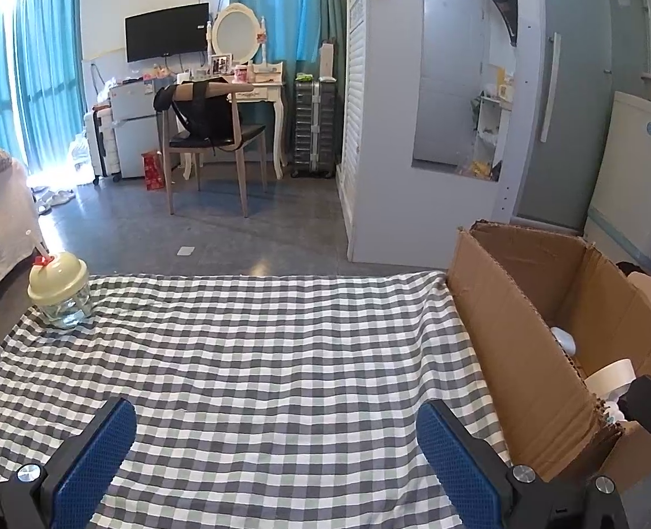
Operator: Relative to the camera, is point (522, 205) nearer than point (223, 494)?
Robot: No
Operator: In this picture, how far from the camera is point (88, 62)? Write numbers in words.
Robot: Two hundred thirteen centimetres
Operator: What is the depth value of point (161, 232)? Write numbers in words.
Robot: One hundred sixty-one centimetres
